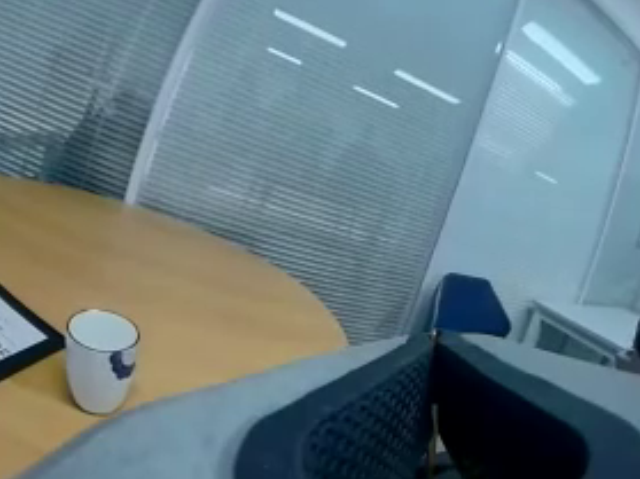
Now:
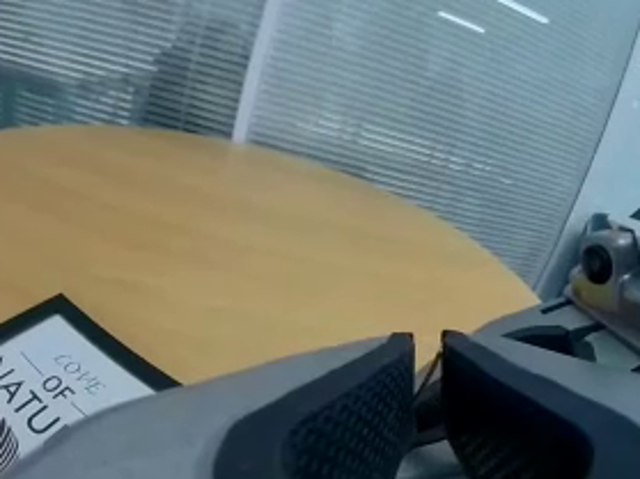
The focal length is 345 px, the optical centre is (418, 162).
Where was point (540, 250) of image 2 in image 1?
[399, 308]
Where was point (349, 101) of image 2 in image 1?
[223, 175]
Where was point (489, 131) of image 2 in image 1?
[343, 202]
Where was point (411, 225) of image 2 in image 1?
[256, 275]
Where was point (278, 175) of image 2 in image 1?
[156, 231]
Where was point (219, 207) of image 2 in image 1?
[103, 249]
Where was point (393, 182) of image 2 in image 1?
[259, 243]
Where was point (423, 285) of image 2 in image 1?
[243, 313]
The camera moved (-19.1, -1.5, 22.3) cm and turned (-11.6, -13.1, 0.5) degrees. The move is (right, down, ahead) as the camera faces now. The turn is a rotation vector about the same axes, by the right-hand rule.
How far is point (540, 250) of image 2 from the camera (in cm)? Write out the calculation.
Match in image 1: (399, 308)
Lens distortion: too large to triangulate
Estimated depth ≈ 117.8 cm
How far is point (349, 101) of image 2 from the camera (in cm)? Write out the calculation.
Match in image 1: (223, 175)
Lens distortion: too large to triangulate
Estimated depth ≈ 88.3 cm
